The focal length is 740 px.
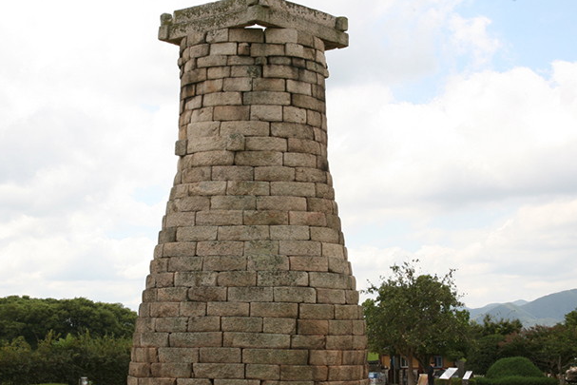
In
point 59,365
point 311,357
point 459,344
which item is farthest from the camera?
point 459,344

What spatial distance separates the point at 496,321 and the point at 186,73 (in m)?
39.4

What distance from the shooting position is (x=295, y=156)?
14590 millimetres

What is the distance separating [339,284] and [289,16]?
5.49m

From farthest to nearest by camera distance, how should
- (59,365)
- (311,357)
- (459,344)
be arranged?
(459,344)
(59,365)
(311,357)

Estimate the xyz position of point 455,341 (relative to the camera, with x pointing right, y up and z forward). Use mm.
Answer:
(8982, -8026, 39616)

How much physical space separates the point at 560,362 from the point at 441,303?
8129 mm

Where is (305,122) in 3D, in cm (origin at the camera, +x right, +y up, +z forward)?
(34, 141, 1494)

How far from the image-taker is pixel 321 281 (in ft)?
45.9

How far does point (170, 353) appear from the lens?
13.8 meters

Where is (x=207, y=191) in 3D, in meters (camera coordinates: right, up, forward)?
(-1.59, 0.02, 14.39)

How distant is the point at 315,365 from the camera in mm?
13517

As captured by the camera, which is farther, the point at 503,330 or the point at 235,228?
the point at 503,330

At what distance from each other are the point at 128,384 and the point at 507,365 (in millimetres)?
27418

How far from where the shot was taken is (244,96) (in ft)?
48.1

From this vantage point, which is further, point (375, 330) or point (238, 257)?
point (375, 330)

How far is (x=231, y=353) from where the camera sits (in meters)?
13.4

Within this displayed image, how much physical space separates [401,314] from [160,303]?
75.4ft

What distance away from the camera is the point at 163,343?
546 inches

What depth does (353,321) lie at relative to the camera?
14.4m

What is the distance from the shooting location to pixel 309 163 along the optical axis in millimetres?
14745

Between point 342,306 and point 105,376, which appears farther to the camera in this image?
point 105,376

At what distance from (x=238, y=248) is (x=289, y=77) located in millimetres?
3630
